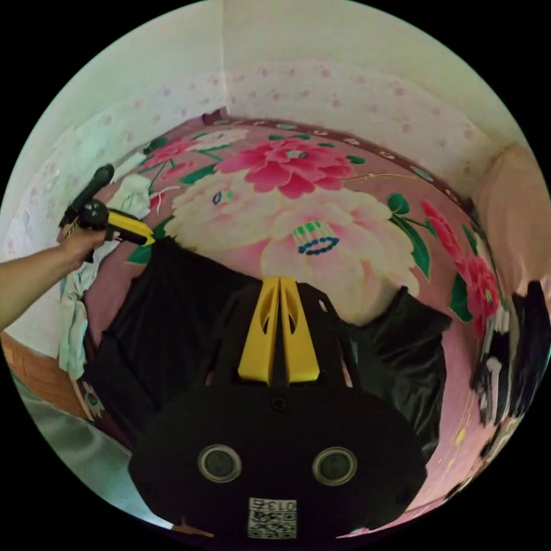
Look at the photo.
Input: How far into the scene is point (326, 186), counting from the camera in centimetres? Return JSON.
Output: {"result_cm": 41.9}
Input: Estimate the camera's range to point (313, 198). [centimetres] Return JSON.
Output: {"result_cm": 38.4}
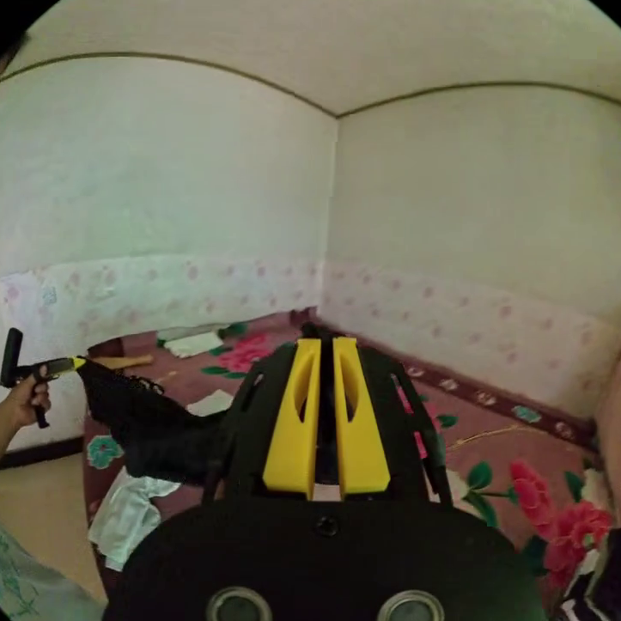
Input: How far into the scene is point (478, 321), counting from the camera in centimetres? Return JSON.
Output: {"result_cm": 116.8}
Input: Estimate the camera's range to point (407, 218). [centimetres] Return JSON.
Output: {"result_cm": 145.3}
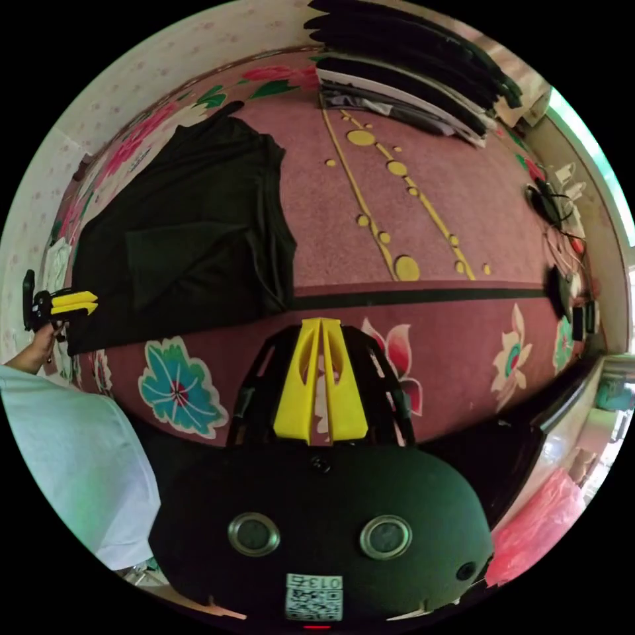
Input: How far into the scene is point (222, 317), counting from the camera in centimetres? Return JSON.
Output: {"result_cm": 19.5}
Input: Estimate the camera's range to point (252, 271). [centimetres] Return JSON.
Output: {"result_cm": 19.2}
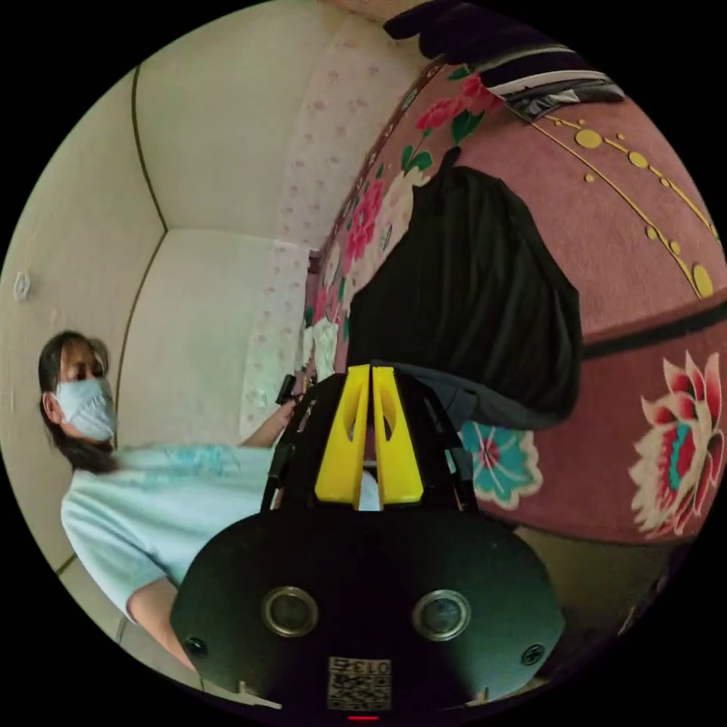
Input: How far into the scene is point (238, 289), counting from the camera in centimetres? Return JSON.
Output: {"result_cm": 180.0}
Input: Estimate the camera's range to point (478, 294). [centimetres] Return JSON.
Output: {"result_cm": 26.9}
